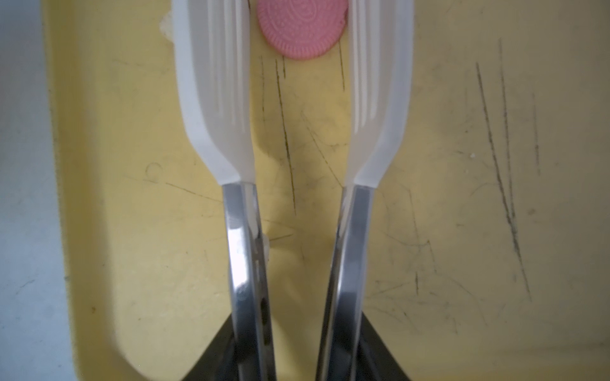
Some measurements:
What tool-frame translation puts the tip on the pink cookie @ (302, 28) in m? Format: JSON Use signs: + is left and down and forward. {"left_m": -0.002, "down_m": -0.107, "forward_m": 0.060}
